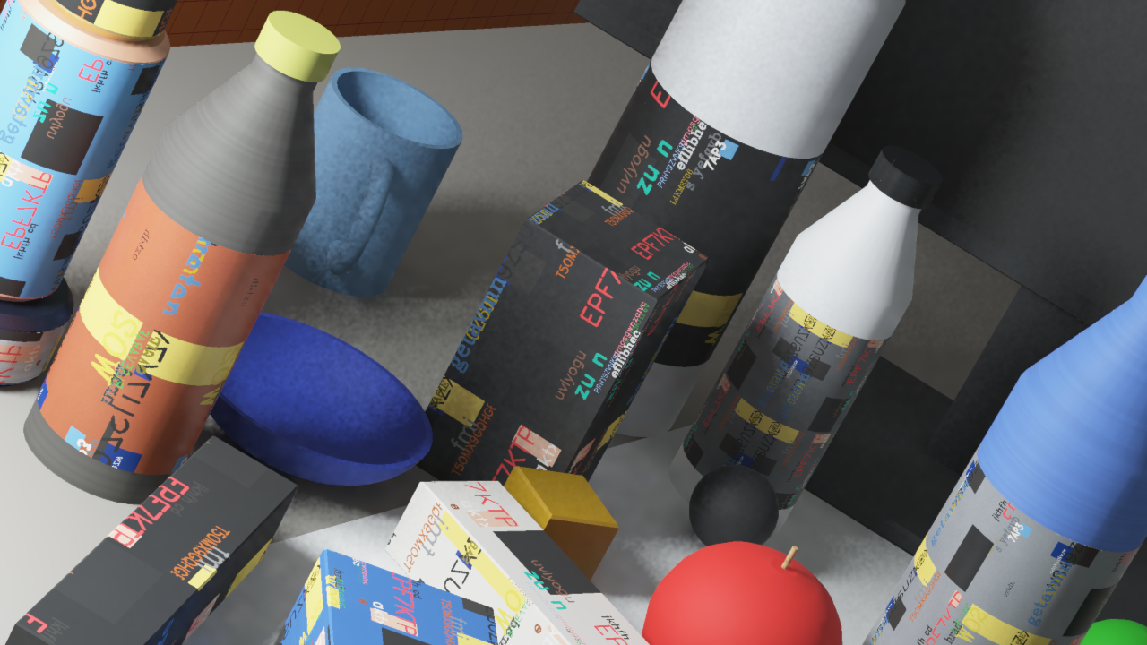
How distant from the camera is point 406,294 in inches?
77.24

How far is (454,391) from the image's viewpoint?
1803mm

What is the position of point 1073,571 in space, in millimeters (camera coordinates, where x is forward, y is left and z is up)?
(1687, -199, -99)

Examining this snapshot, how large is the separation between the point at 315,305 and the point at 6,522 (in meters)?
0.310

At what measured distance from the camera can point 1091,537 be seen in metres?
1.680

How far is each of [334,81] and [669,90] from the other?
0.155 metres

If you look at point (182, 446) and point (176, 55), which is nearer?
point (182, 446)

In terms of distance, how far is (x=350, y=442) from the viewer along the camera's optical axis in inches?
70.93

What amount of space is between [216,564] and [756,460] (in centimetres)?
36.9

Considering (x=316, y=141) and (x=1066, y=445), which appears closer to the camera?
(x=1066, y=445)

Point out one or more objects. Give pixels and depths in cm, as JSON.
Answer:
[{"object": "ball", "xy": [733, 506], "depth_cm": 185.6}, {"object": "bottle", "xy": [814, 336], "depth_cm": 186.5}]

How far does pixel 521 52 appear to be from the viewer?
228.4cm

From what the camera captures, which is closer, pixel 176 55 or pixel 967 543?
pixel 967 543

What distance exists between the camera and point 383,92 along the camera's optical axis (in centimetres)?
195.3

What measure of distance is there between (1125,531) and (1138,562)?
1.227ft

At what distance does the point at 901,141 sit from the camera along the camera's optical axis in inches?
78.66

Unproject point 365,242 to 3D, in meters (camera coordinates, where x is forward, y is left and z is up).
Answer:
(1.878, 0.092, 0.035)

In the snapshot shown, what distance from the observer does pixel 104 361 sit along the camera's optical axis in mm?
1655
